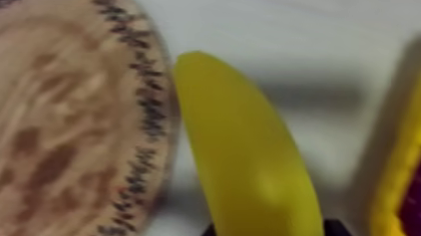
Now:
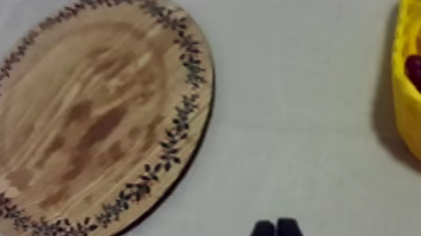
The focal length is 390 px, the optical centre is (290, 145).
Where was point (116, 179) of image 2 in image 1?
[71, 234]
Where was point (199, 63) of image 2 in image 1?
[159, 106]
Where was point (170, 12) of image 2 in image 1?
[130, 19]
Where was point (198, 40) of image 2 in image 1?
[161, 71]
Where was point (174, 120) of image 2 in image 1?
[127, 179]
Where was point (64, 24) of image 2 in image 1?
[6, 11]
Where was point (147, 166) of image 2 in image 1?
[100, 227]
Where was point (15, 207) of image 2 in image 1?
out of view
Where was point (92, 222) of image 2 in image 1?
out of view
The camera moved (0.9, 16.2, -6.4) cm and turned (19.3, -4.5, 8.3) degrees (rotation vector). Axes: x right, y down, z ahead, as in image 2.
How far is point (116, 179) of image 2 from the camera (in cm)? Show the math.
Same point in image 1: (71, 234)
Lens distortion: too large to triangulate
Depth by eye ≈ 31.8 cm
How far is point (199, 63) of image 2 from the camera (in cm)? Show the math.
Same point in image 1: (159, 106)
Lens distortion: too large to triangulate
Depth by eye ≈ 36.1 cm
